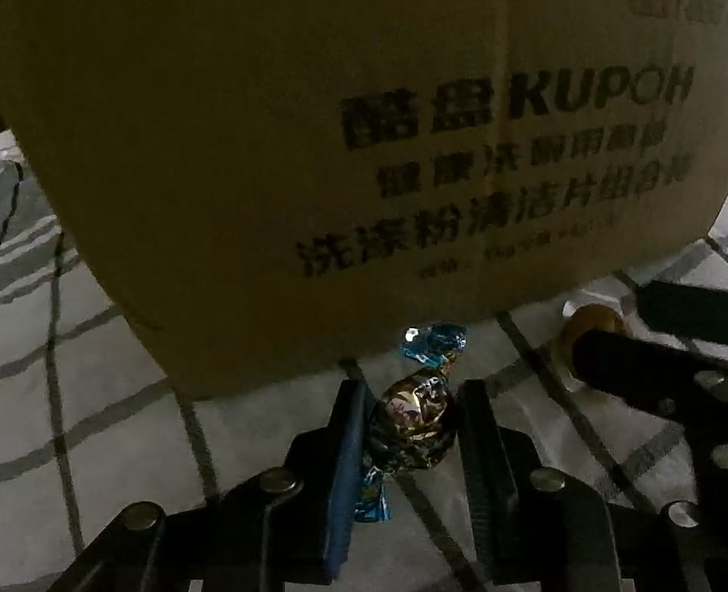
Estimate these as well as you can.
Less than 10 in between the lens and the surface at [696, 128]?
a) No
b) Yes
b) Yes

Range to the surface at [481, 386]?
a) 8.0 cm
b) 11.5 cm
b) 11.5 cm

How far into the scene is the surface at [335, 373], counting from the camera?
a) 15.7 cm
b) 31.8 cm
a) 15.7 cm

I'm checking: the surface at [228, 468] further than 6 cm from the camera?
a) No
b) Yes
b) Yes

